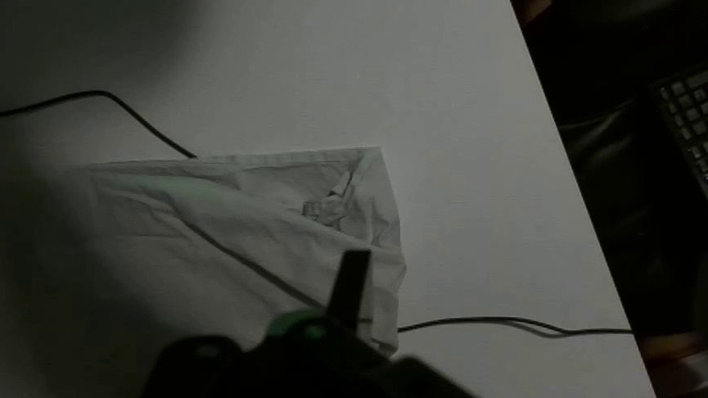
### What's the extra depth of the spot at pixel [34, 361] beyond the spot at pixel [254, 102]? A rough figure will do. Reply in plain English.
That's about 12 cm.

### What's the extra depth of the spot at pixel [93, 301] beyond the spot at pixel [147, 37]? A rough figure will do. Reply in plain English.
That's about 8 cm.

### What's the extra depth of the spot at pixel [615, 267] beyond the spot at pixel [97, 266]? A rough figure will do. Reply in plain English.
That's about 23 cm.

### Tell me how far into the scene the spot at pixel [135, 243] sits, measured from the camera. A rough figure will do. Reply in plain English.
57 cm, roughly.

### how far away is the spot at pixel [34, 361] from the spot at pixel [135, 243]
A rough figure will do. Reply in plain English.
19 cm

